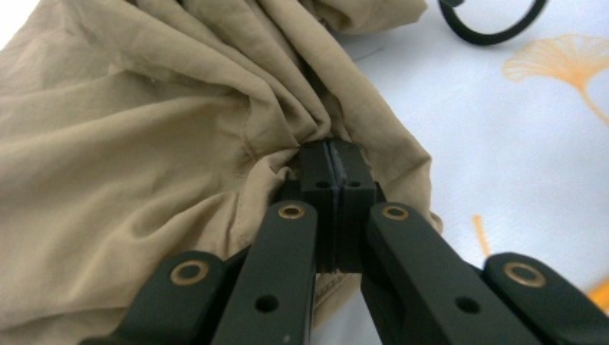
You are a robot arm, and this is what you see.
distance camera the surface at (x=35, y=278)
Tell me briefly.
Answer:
Estimated at 3.7 inches.
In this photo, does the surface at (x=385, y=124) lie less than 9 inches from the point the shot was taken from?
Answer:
yes
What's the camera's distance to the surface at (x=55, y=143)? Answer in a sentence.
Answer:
It's 4.0 inches away.
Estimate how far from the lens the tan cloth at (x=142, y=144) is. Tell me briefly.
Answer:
4.3 inches, roughly.
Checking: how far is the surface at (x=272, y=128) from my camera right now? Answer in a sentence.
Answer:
The depth is 4.0 inches.
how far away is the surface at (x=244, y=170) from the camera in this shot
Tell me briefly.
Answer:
About 4.3 inches from the camera.
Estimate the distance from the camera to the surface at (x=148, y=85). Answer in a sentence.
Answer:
The camera is 4.6 inches from the surface at (x=148, y=85).
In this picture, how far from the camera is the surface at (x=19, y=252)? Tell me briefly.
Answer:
Close to 3.8 inches.
